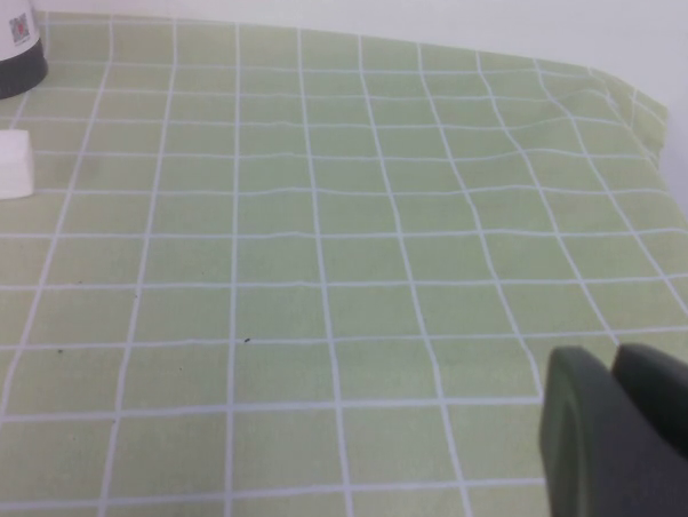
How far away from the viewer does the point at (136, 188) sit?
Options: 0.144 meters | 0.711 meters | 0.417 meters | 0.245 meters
0.417 meters
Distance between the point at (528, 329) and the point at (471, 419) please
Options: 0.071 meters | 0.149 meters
0.071 meters
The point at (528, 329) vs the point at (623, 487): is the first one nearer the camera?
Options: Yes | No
No
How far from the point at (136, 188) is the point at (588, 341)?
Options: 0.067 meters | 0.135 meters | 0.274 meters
0.274 meters
